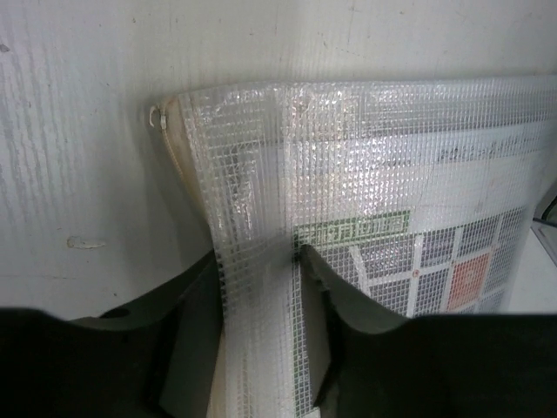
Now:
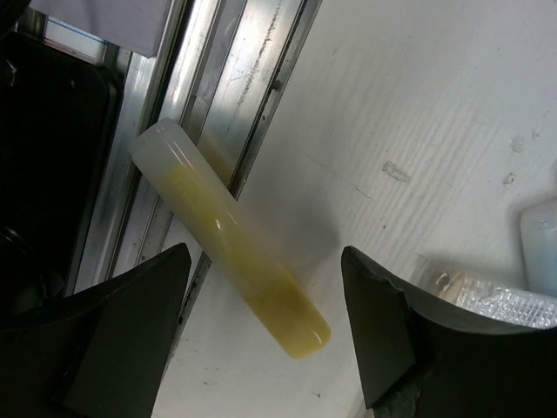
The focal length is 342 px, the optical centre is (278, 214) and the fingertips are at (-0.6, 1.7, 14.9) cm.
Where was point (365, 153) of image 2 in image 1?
[34, 241]
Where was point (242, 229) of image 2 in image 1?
out of view
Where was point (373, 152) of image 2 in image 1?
[44, 236]
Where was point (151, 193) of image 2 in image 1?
out of view
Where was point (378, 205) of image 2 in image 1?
[90, 280]
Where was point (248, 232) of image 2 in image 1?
out of view
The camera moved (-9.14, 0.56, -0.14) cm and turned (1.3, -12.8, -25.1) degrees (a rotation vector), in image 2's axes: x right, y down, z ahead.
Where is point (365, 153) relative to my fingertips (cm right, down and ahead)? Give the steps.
Same point in image 1: (34, 241)
Lens distortion: small
Without the rotation = (34, 241) rotated by (-1.3, 12.8, 25.1) degrees = (141, 167)
Parallax in x = 141 − 365 = -224 px
Pixels from centre = 141 − 278 = -137 px
Depth = (focal length × move right − pixels from centre × move ahead) ÷ parallax = (342 × (-9.14) − (-137) × (-0.14)) ÷ (-224) = (-3125.88 − 19.18) ÷ (-224) = -3145.06 ÷ (-224) = 14.0 cm
Right of the camera = (x − centre x) × depth ÷ focal length = (365 − 278) × 14.0 ÷ 342 = 3.6 cm
Down from the camera = (y − centre y) × depth ÷ focal length = (153 − 214) × 14.0 ÷ 342 = -2.5 cm
Offset = (right, down, depth) − fingertips = (3.6, -2.5, 14.0) − (-0.6, 1.7, 14.9) = (4.2, -4.2, -0.9) cm
Between the fingers? no
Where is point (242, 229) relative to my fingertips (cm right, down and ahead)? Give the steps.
Same point in image 1: out of view, so can't triangulate
Depth ≈ 13.5 cm
Right of the camera = (x − centre x) × depth ÷ focal length = (242 − 278) × 13.5 ÷ 342 = -1.4 cm
Down from the camera = (y − centre y) × depth ÷ focal length = (229 − 214) × 13.5 ÷ 342 = 0.6 cm
Offset = (right, down, depth) − fingertips = (-1.4, 0.6, 13.5) − (-0.6, 1.7, 14.9) = (-0.8, -1.1, -1.4) cm
Between the fingers? maybe
